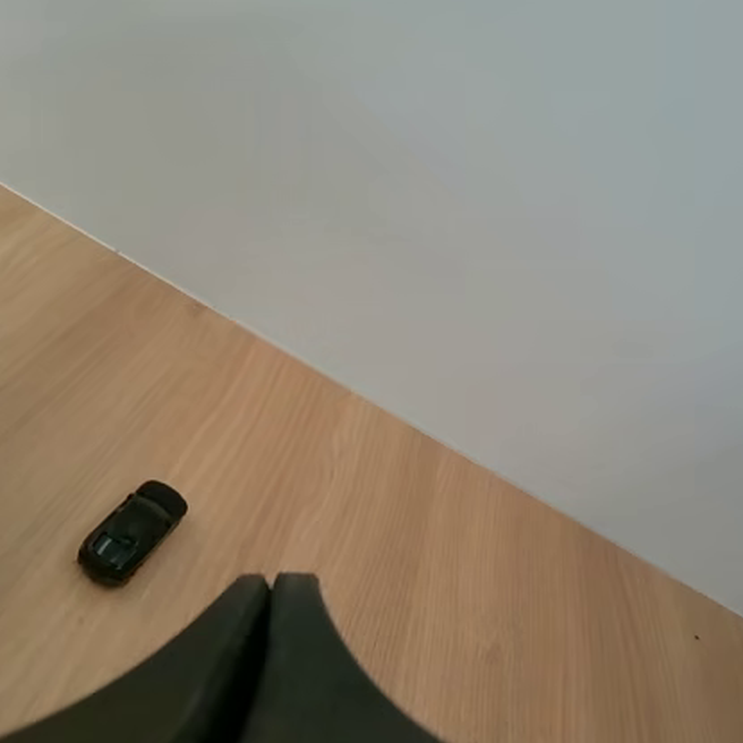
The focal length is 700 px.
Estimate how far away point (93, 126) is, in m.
0.460
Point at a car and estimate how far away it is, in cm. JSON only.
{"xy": [131, 534], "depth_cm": 33.0}
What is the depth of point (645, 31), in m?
0.366
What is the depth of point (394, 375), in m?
0.519
